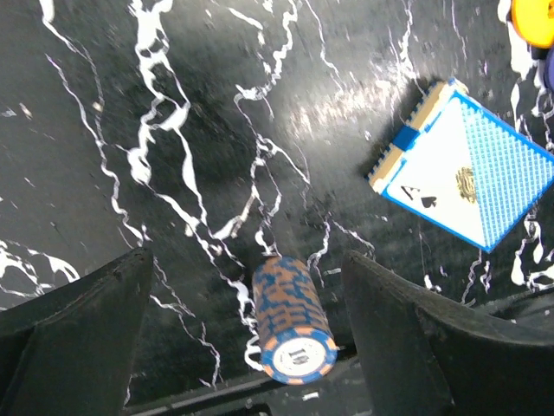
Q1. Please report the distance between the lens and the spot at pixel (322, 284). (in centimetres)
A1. 26.3 cm

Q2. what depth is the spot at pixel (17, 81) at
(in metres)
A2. 0.180 m

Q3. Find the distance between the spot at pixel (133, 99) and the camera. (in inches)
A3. 7.6 in

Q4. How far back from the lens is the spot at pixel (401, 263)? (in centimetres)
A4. 26.4 cm

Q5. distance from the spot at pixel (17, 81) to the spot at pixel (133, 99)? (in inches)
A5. 2.3 in

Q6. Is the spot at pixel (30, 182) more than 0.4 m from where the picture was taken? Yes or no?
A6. no

